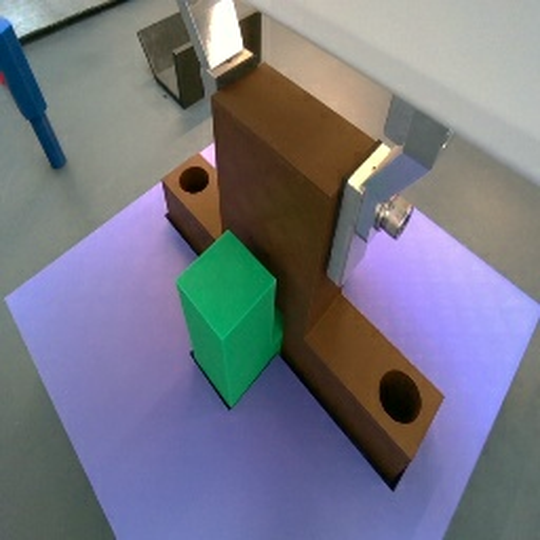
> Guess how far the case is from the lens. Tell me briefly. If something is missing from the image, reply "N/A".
N/A
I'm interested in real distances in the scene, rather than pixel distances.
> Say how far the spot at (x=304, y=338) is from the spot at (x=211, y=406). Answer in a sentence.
The distance separating the spot at (x=304, y=338) and the spot at (x=211, y=406) is roughly 5.4 centimetres.
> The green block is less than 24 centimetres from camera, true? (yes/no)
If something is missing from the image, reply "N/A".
Yes
